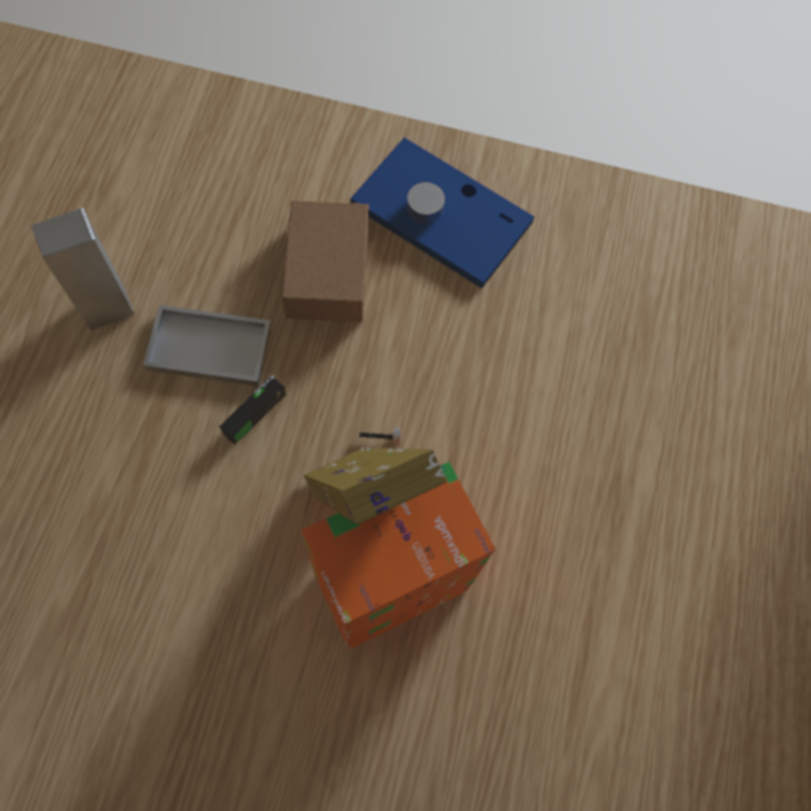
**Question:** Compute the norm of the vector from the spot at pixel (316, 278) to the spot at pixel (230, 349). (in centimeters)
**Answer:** 9 centimeters

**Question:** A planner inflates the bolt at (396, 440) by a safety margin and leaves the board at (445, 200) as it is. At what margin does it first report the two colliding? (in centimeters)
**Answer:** 15 centimeters

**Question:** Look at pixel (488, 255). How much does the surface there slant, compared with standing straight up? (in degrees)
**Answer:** 90°

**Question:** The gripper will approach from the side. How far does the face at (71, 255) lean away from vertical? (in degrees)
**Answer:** 1°

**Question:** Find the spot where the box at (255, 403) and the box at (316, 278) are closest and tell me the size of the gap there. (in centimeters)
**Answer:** 6 centimeters

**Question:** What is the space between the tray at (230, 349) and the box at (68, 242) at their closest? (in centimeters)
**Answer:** 2 centimeters

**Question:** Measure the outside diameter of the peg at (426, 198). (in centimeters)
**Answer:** 3 centimeters

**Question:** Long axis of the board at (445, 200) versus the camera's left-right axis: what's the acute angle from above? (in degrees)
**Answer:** 35°

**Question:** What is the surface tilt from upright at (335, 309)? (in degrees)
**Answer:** 0°

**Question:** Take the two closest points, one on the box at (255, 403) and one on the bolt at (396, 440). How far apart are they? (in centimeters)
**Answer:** 7 centimeters

